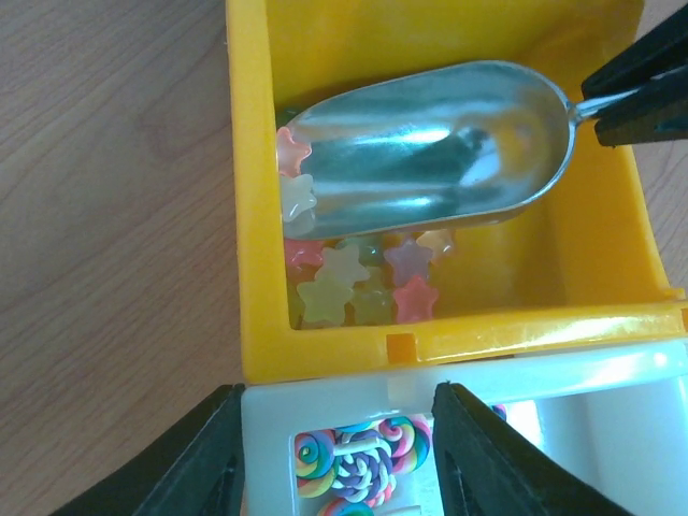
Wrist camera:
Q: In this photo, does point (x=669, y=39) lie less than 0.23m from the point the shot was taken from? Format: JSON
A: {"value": true}
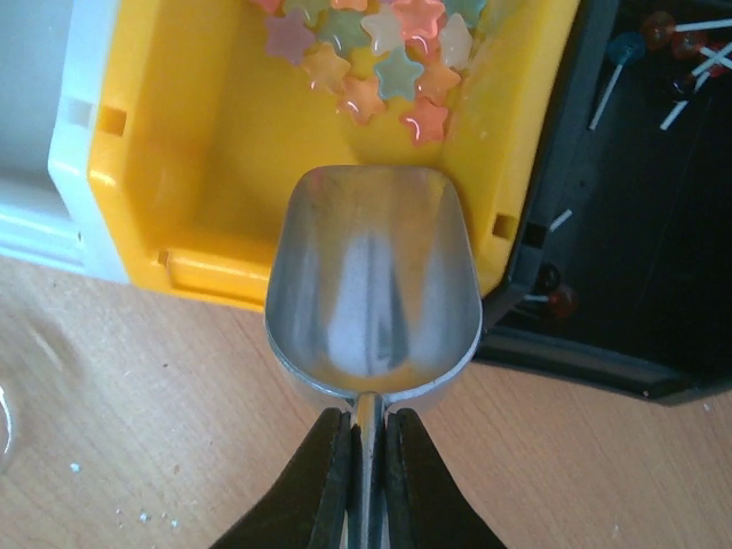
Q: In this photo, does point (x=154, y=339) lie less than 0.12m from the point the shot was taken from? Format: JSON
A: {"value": false}
